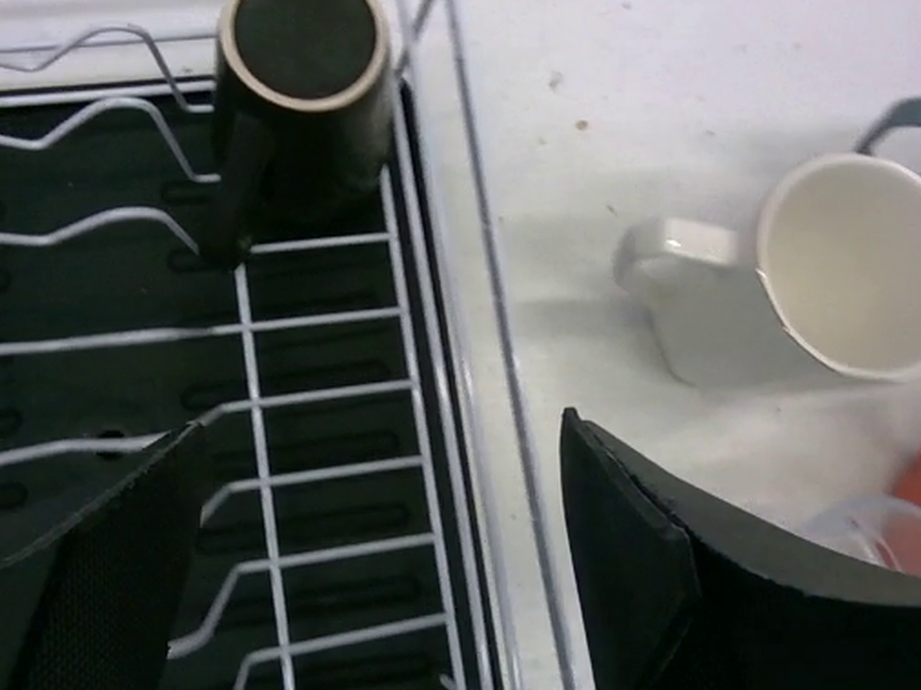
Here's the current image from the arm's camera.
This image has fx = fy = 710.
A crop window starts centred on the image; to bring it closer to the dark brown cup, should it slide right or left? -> Left
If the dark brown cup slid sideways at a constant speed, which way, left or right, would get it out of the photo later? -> Right
